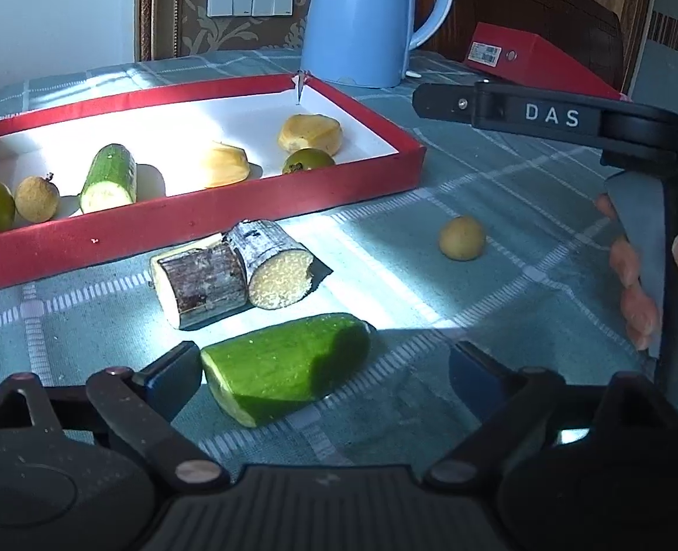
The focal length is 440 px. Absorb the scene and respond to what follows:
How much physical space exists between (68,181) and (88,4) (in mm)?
504

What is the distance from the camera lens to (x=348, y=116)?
367 millimetres

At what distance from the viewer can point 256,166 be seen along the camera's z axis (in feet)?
1.035

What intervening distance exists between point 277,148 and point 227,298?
7.65 inches

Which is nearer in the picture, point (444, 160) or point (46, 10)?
point (444, 160)

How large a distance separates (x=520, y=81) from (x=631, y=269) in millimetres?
594

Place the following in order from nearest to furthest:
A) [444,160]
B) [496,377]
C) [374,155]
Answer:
[496,377], [374,155], [444,160]

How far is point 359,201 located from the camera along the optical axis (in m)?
0.297

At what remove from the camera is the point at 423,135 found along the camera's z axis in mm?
424

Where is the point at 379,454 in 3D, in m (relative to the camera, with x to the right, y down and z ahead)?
(0.016, 0.068, 0.155)

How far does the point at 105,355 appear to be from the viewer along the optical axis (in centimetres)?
16.7

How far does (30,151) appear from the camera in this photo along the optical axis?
286mm

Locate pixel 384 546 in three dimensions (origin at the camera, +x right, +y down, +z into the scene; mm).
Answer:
(6, 35, 48)

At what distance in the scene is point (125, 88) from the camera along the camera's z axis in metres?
0.446

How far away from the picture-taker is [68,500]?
0.159 feet

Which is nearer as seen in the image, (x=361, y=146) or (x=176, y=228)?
(x=176, y=228)

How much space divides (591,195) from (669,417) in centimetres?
38.0

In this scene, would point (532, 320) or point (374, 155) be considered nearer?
point (532, 320)

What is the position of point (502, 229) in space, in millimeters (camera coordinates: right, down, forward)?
(118, -31, 297)

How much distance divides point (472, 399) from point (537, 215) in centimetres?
25.6

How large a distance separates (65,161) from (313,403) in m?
0.266

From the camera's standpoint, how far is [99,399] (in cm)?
8.0

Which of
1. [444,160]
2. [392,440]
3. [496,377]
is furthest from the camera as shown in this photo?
[444,160]
